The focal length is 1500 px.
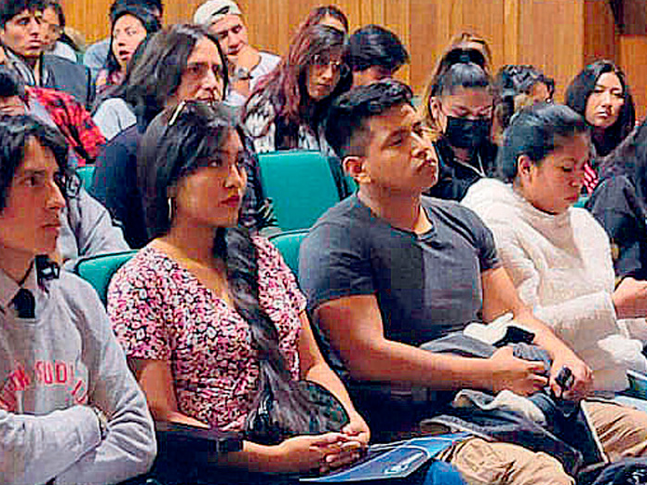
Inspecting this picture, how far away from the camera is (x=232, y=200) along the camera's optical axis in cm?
279

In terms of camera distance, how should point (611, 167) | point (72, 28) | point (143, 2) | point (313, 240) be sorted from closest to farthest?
point (313, 240) → point (611, 167) → point (143, 2) → point (72, 28)

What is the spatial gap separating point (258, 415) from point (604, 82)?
2.97 m

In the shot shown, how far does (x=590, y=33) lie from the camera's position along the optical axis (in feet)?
23.8

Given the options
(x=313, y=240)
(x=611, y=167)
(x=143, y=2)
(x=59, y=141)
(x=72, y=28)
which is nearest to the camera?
(x=59, y=141)

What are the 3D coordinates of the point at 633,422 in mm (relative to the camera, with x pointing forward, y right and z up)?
(3199, 663, -385)

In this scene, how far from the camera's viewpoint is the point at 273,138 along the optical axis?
473cm

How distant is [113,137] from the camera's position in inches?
164

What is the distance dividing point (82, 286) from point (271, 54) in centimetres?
579

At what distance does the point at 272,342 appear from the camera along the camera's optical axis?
110 inches

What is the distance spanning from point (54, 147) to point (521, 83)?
342cm

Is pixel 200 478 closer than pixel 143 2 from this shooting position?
Yes

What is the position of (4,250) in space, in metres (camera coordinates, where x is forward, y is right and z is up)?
(2.47, -0.52, -0.01)

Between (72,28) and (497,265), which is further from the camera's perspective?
(72,28)

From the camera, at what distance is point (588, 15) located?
23.8ft

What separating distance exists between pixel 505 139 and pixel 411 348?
0.75 m

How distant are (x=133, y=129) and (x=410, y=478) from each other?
4.38 feet

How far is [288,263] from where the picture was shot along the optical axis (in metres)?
3.25

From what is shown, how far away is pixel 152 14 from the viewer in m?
6.88

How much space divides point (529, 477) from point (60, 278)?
954mm

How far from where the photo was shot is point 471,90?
4.37 metres

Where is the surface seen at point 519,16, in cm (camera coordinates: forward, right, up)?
(761, 100, 115)
